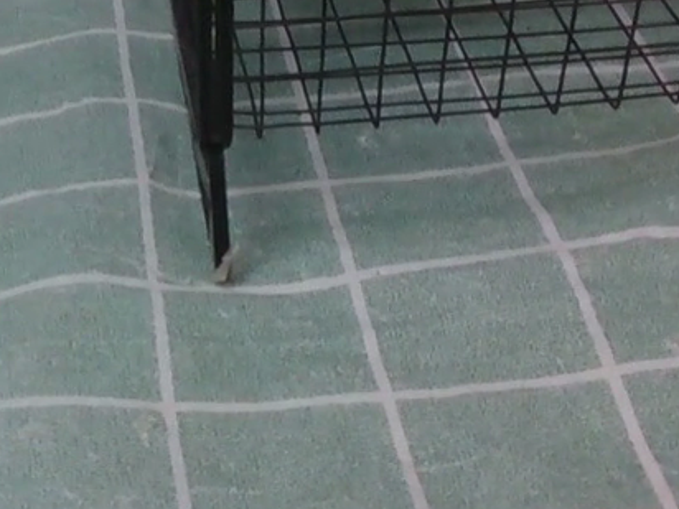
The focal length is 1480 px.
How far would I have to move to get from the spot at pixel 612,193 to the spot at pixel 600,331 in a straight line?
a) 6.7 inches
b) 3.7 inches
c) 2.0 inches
c
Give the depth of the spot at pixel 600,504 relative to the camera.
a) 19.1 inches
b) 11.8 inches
b
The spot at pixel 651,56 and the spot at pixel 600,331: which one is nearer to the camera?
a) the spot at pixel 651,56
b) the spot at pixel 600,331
b
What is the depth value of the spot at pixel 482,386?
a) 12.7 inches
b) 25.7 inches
a
